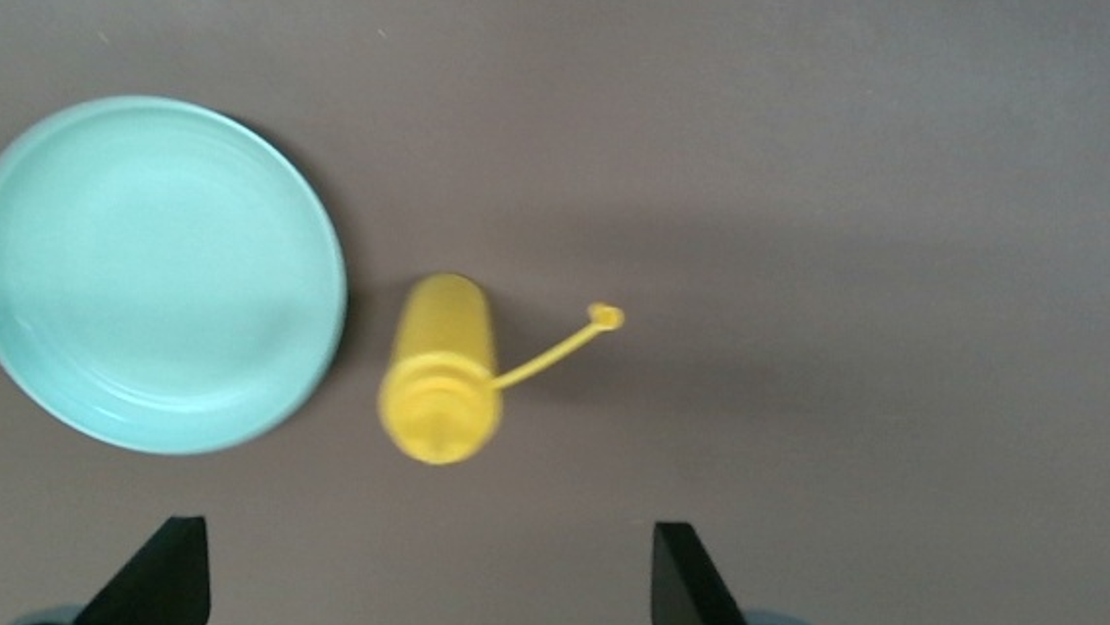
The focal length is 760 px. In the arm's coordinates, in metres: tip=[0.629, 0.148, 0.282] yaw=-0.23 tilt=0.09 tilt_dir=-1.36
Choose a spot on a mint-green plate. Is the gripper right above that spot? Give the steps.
Mint-green plate: pixel (155, 267)
Going straight down, the gripper lands at: (445, 279)
Error right in the image ≈ -0.164 m
Error up in the image ≈ 0.007 m
Image right, in the arm's axes = (cos(yaw), sin(yaw)) = (cos(-0.23), sin(-0.23)) = (0.974, -0.228)
Image up, in the arm's axes = (-sin(yaw), cos(yaw)) = (0.228, 0.974)
Move = error right * image right + error up * image up = -0.164 * (0.974, -0.228) + 0.007 * (0.228, 0.974) = (-0.158, 0.044) m
Target = tip + move = (0.629, 0.148) + (-0.158, 0.044) = (0.471, 0.192) m
Length of the move = sqrt((-0.158)^2 + 0.044^2) = 0.164 m
Lined up (within 0.02 m)? 0.164 >= 0.02, so no
